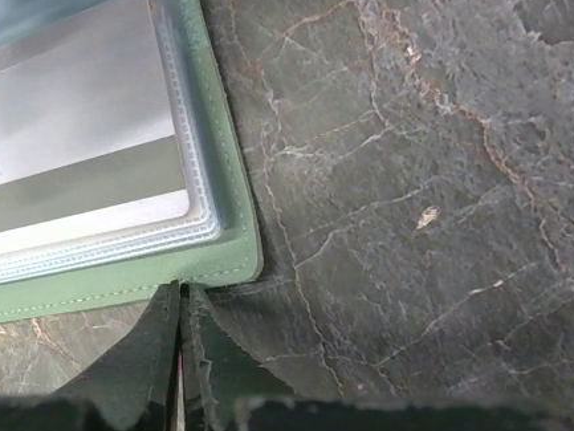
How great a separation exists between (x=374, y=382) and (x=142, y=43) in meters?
0.099

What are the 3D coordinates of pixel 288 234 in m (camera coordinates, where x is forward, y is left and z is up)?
(0.143, 0.000, -0.005)

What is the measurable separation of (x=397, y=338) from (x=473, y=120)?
0.052 m

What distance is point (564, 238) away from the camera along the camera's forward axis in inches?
5.09

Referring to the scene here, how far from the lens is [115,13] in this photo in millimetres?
133

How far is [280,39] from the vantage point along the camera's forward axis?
0.136 meters

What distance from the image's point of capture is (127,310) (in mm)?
158

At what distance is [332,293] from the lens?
143 millimetres

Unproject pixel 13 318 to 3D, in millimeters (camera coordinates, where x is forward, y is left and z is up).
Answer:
(166, 84, -32)

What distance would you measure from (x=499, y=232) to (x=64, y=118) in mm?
105

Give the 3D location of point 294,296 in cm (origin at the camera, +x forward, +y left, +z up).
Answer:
(14.6, -0.1, -2.0)

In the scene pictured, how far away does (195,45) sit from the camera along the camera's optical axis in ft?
0.453

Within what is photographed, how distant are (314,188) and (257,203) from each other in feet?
0.048

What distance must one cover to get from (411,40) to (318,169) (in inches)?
1.33

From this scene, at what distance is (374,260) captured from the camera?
0.139 m

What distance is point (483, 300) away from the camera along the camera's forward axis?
13.5 cm

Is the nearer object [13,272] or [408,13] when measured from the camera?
[408,13]

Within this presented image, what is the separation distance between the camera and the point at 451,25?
0.127m

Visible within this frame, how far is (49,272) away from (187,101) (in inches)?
2.45
